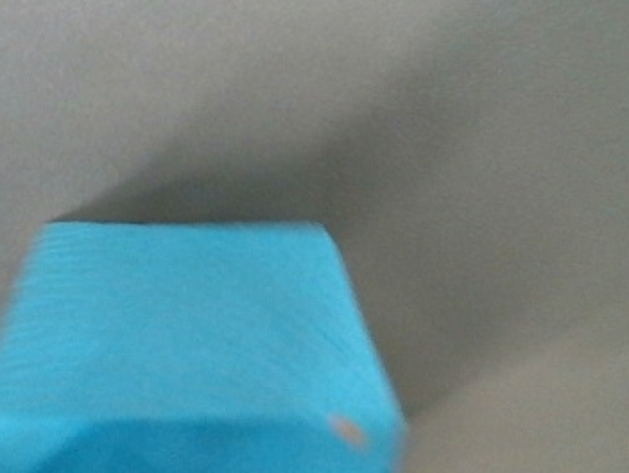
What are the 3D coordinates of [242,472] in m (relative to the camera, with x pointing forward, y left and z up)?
(0.097, 0.010, -0.032)

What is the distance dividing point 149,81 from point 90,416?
0.065m

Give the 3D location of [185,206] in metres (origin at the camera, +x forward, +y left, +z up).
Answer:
(0.140, 0.027, 0.006)

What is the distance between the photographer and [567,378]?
17.4 centimetres

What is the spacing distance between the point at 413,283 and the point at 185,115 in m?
0.062

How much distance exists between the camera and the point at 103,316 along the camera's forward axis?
0.352 feet

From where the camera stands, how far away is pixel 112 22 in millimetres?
122

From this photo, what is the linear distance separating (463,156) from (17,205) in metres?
0.091

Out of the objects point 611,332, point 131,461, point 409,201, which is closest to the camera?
point 131,461

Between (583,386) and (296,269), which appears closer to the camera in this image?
(296,269)

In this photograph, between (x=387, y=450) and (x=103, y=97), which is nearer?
(x=387, y=450)

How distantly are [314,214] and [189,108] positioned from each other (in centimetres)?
3.4

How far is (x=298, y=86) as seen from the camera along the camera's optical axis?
133 mm

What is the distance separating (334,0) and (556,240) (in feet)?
0.237

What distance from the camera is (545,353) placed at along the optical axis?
0.558 ft

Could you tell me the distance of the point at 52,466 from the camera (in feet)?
0.303

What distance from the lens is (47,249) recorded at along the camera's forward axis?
0.405 ft

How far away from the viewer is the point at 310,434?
0.313 feet

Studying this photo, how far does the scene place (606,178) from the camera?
0.152 meters

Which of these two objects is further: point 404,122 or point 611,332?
point 611,332

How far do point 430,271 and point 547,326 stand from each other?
3.3 centimetres

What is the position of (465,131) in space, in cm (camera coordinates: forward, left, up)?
(14.2, -3.0, 2.1)

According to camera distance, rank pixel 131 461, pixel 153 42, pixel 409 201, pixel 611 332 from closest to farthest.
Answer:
pixel 131 461 → pixel 153 42 → pixel 409 201 → pixel 611 332
